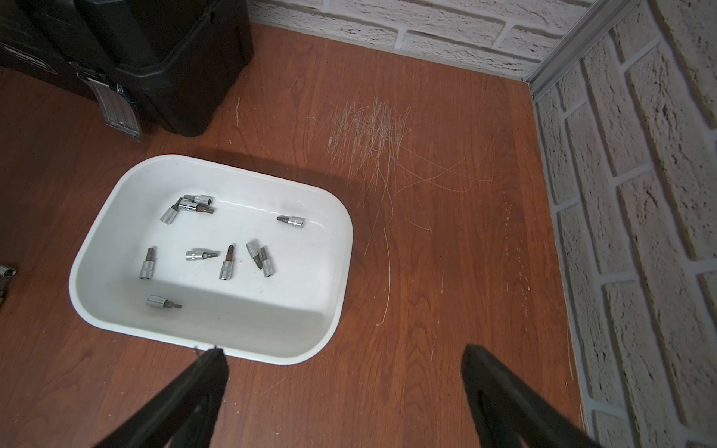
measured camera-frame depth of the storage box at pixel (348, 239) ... 26.3 cm
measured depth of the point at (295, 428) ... 26.1 cm
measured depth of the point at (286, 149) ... 36.0 cm
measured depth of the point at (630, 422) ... 29.4 cm
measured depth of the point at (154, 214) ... 30.1 cm
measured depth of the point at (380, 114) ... 40.3 cm
